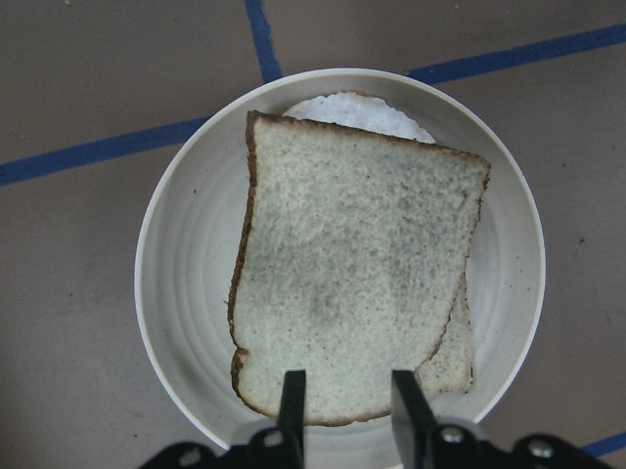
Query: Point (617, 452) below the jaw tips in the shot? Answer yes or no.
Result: yes
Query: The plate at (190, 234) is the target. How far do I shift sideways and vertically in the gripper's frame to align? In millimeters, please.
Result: 72 left / 51 up
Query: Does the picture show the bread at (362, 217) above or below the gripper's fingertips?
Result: above
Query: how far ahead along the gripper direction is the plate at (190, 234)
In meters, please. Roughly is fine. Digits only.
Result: 0.06
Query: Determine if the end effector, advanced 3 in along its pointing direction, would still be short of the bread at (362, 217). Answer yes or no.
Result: no
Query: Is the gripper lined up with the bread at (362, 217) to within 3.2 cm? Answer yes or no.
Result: no
